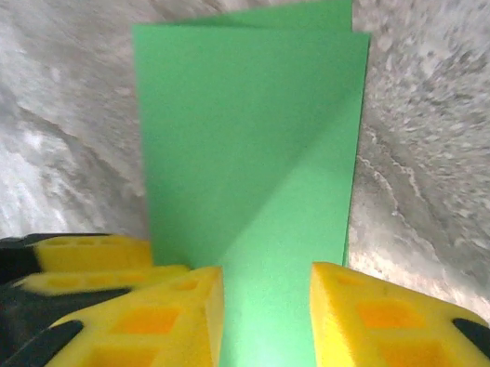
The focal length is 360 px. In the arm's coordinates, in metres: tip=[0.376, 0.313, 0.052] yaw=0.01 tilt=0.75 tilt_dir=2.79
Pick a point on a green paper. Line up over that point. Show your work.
Green paper: pixel (250, 93)
Spot straight below the gripper: (333, 237)
Error right in the image ~ -0.033 m
Error up in the image ~ 0.046 m
Image right, in the arm's axes = (cos(yaw), sin(yaw)) = (cos(0.01), sin(0.01)) = (1.000, 0.010)
Image up, in the arm's axes = (-sin(yaw), cos(yaw)) = (-0.010, 1.000)
Move = error right * image right + error up * image up = -0.033 * (1.000, 0.010) + 0.046 * (-0.010, 1.000) = (-0.033, 0.046) m
New position = tip + move = (0.376, 0.313) + (-0.033, 0.046) = (0.343, 0.359) m
Length of the move = sqrt((-0.033)**2 + 0.046**2) = 0.057 m
Lined up to begin with (within 0.02 m)? 0.057 >= 0.02, so no
